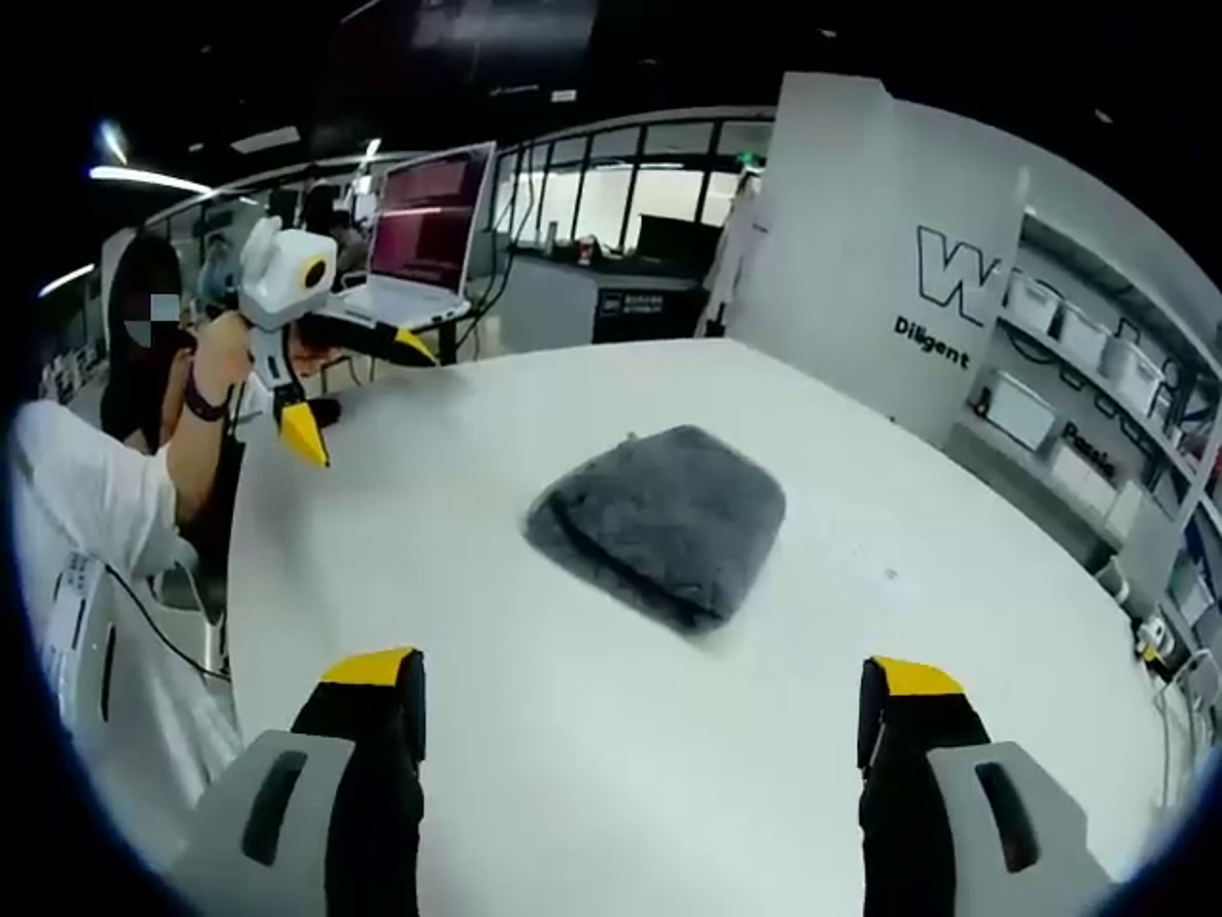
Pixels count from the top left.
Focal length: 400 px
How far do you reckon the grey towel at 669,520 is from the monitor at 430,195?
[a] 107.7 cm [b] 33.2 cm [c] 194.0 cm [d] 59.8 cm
[d] 59.8 cm
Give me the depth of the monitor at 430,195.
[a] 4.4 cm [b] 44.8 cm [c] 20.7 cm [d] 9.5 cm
[b] 44.8 cm
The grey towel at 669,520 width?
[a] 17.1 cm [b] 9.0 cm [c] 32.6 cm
[a] 17.1 cm
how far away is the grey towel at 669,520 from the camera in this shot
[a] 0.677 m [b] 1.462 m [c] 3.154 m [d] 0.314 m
[d] 0.314 m
